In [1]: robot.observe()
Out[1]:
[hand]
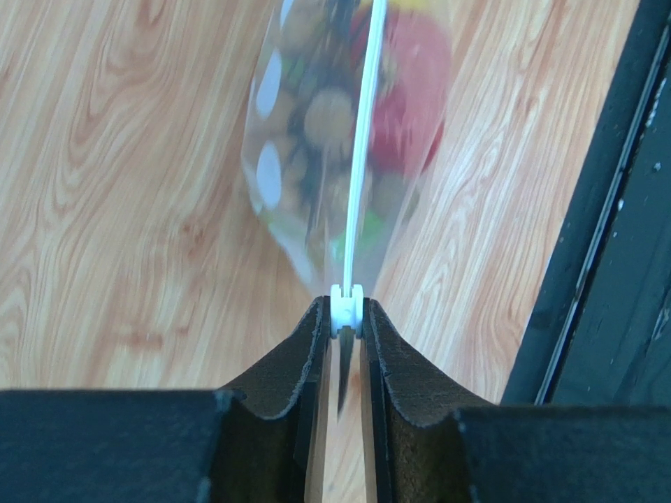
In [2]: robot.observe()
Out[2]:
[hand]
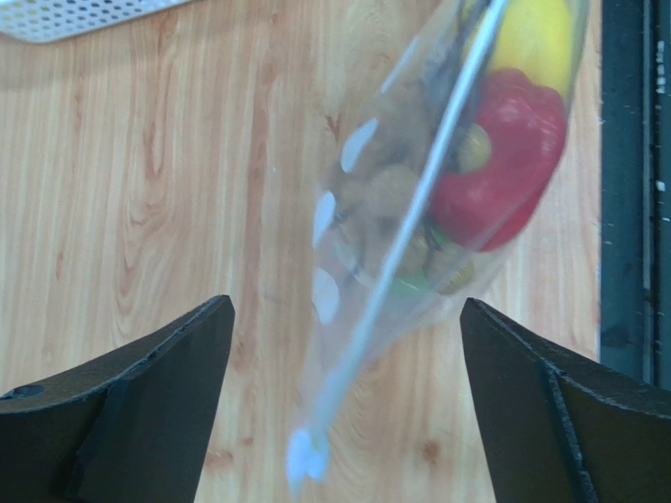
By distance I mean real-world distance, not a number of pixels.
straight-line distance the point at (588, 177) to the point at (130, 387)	343 mm
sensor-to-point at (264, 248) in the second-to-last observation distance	354 mm
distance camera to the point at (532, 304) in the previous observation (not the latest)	361 mm
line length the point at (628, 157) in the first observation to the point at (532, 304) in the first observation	146 mm
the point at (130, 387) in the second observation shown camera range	85 mm
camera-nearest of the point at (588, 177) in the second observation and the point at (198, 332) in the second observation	the point at (198, 332) in the second observation
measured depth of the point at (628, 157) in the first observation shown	365 mm
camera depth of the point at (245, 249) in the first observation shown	353 mm
